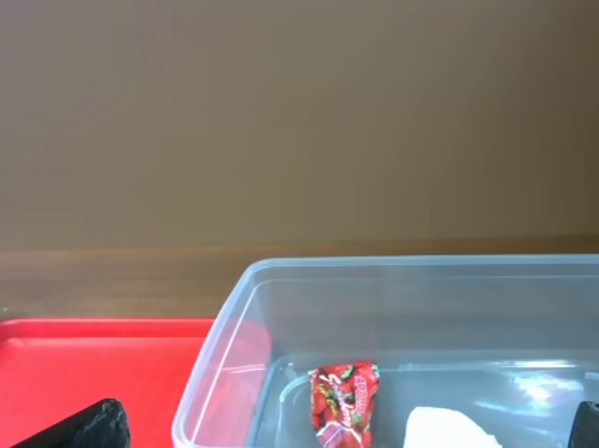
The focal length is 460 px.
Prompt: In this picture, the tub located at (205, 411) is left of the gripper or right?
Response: It's left for the tub located at (205, 411).

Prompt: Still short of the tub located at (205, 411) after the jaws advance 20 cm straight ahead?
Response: Nope

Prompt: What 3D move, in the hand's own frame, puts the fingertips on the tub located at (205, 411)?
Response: It's 7.1 cm to the left, 9.3 cm down and 10.0 cm forward in the gripper's frame.

